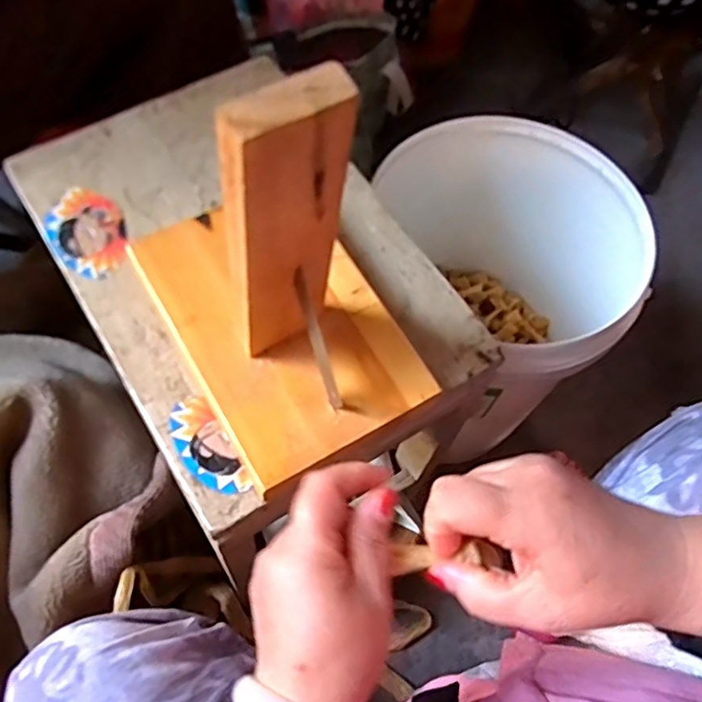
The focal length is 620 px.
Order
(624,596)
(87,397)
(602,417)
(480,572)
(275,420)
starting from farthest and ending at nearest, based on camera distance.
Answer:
(602,417), (87,397), (275,420), (480,572), (624,596)

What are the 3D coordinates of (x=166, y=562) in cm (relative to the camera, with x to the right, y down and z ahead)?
(-21.9, 25.2, 70.4)

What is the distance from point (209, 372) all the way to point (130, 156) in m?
0.226

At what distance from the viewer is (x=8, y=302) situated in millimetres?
826

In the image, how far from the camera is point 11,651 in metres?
0.557

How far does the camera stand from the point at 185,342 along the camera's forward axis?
0.424 meters

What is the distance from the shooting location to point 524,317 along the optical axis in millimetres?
857

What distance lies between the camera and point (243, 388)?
0.410m

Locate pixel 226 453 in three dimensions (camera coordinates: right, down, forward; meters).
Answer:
(-0.085, 0.071, 0.415)

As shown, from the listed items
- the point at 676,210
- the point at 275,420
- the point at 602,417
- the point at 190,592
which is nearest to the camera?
the point at 275,420

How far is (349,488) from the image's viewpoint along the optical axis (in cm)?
30.5

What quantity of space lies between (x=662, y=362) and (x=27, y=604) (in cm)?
92.3

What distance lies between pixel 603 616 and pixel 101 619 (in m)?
0.295

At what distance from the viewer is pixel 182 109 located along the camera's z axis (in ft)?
1.840

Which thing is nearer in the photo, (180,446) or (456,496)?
(456,496)

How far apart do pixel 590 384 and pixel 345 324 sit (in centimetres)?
62.5

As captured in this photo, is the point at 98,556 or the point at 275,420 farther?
the point at 98,556

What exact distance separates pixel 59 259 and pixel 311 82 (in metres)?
0.291

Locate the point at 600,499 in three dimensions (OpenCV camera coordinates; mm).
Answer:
(115, 70, 288)

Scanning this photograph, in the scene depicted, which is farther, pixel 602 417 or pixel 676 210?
pixel 676 210

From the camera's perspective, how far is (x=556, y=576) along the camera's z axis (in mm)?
267

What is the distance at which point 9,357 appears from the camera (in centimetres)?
69.5

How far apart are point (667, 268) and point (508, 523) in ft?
3.065
